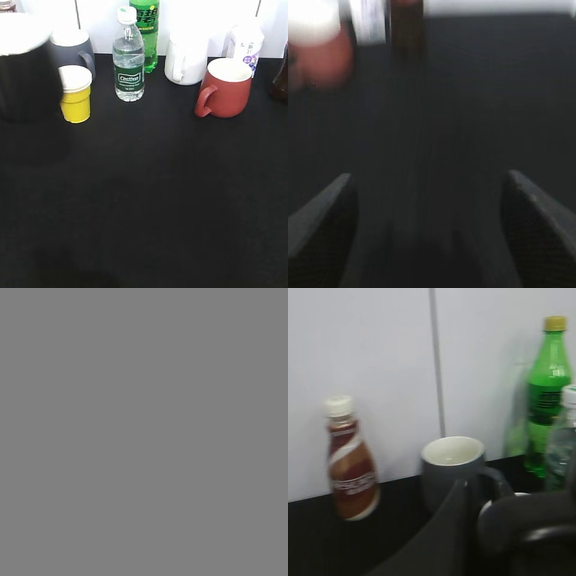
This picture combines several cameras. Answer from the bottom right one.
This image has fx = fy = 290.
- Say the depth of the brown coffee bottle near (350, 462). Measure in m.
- 0.361 m
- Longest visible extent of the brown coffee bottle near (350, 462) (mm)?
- 158 mm
